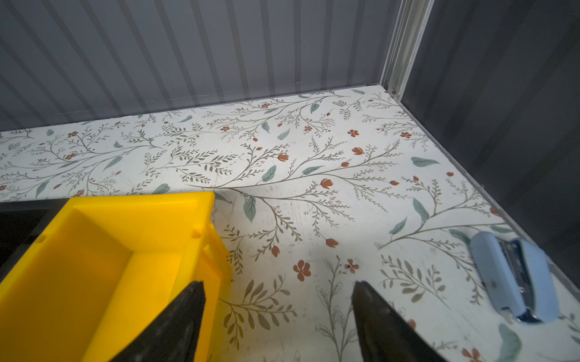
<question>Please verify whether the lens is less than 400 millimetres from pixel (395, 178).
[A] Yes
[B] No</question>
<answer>A</answer>
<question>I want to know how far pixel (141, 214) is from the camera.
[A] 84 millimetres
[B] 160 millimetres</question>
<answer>B</answer>
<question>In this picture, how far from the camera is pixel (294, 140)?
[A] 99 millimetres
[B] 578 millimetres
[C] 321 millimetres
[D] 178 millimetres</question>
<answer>C</answer>
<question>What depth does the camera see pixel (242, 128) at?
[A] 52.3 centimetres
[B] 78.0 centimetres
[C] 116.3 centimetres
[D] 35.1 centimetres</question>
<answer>D</answer>
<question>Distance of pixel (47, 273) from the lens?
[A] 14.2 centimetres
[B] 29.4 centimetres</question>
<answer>A</answer>
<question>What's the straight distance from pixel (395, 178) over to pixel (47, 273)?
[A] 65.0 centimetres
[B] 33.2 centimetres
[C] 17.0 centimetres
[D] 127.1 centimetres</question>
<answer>B</answer>
